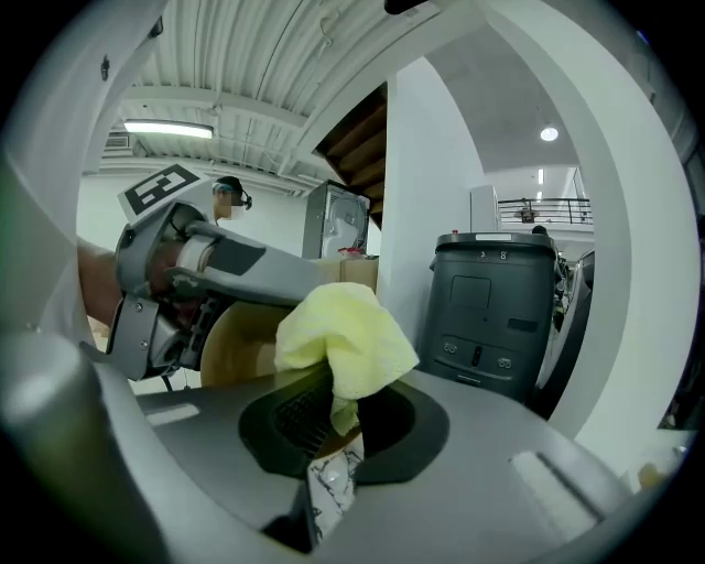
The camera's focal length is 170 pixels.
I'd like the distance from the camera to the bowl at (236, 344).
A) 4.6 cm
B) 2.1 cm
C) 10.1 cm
C) 10.1 cm
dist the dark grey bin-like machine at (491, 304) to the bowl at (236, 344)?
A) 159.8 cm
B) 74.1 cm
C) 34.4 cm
B) 74.1 cm
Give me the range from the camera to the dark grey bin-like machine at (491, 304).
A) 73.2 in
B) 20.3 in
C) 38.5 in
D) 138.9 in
B) 20.3 in
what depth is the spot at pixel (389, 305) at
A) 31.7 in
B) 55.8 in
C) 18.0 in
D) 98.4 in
A) 31.7 in
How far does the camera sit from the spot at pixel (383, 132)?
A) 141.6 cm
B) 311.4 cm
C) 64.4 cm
A) 141.6 cm
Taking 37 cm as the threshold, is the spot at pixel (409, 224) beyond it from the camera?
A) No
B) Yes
B) Yes
